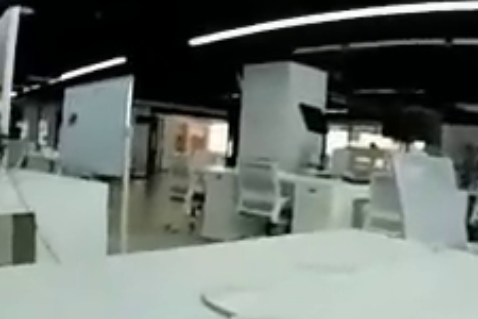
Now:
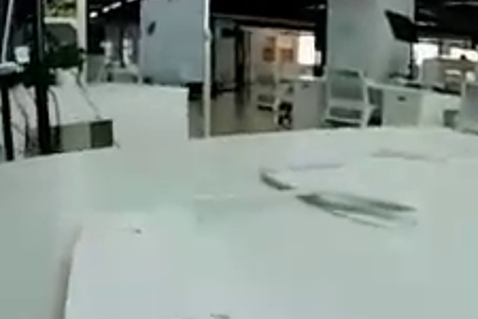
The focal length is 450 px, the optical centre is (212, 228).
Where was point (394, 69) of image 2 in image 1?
[305, 158]
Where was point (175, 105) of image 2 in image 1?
[95, 199]
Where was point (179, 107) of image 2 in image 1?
[99, 201]
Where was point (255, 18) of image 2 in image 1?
[170, 105]
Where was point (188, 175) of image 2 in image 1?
[136, 297]
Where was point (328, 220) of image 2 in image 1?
out of view
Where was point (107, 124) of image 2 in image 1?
[30, 216]
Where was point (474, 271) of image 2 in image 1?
out of view
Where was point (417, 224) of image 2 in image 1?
out of view
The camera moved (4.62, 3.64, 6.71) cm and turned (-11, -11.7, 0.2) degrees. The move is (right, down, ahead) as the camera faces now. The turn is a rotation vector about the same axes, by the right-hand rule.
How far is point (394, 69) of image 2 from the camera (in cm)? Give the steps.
In image 1: (305, 158)
Lens distortion: too large to triangulate
Depth ≈ 595.3 cm
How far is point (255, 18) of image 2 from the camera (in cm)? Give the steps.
In image 1: (170, 105)
Lens distortion: too large to triangulate
Depth ≈ 552.8 cm
